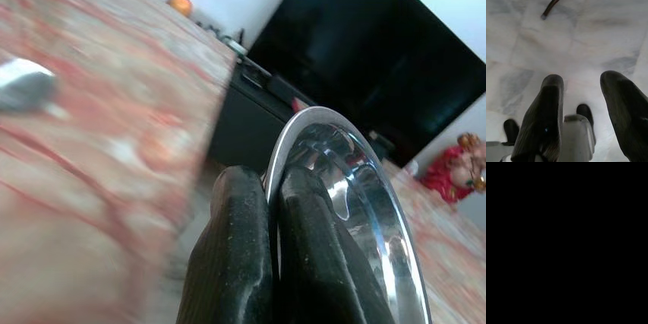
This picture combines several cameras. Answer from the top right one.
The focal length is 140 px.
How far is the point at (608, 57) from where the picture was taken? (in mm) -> 656mm
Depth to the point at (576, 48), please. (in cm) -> 68cm
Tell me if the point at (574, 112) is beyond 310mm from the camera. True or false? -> true
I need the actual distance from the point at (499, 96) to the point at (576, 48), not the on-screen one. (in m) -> 0.46m
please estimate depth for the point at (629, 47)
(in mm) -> 647mm
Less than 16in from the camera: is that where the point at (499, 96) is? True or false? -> false
